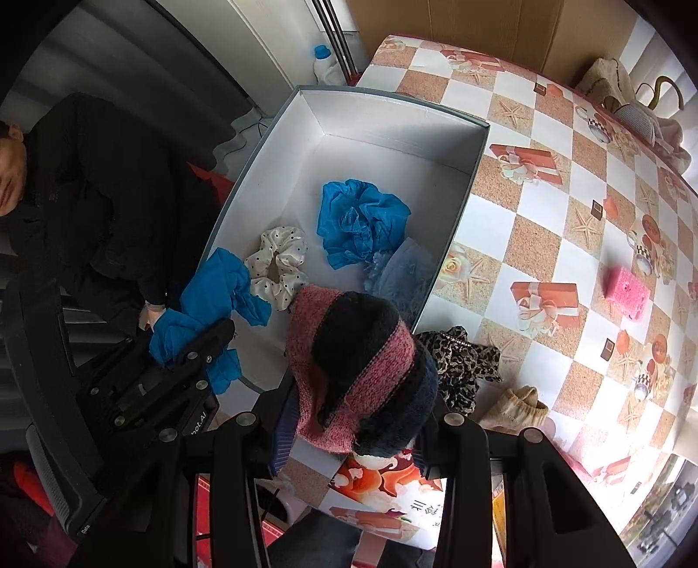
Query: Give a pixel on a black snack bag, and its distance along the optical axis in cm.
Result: I can't find the black snack bag in this picture.
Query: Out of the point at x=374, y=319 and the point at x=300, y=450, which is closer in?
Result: the point at x=374, y=319
